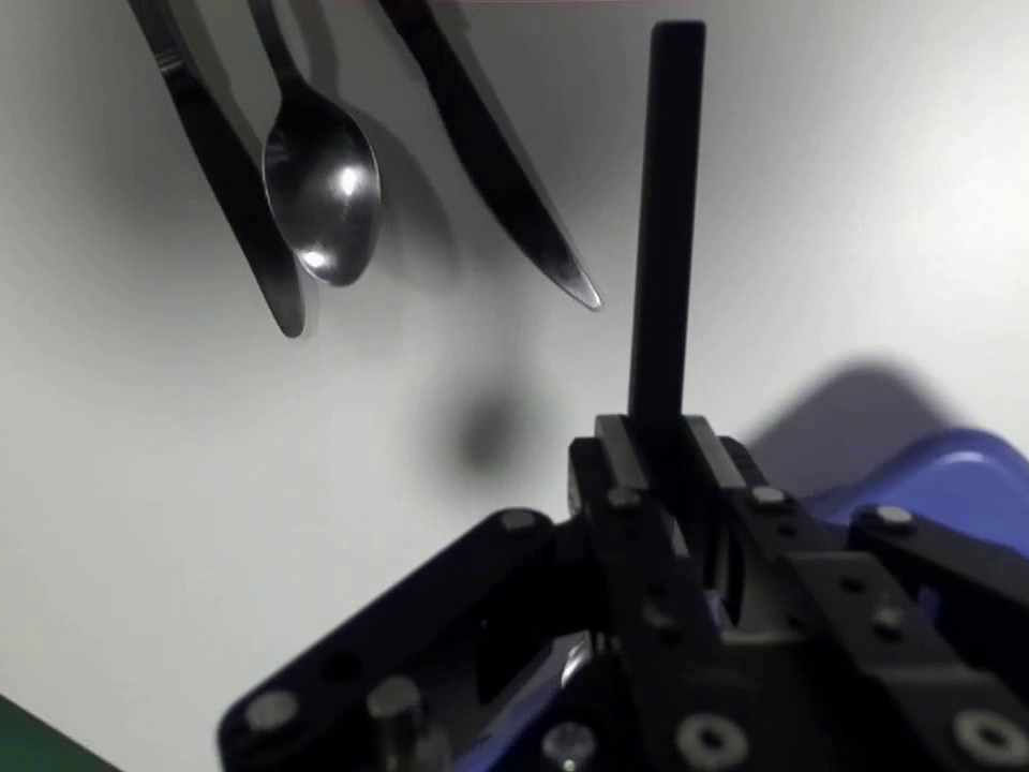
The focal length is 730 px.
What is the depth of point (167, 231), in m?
0.271
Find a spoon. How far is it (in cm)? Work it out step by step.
Position in the image: (324, 179)
Opposite edges: (263, 146), (365, 135)
Apparent span = √((365 - 263)² + (146 - 135)²) = 103 px
True span ≈ 3.4 cm
Distance from the camera = focal length × true span / apparent span = 730 × 3.4 / 103 = 24.1 cm
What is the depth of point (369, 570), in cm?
33.4
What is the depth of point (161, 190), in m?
0.264
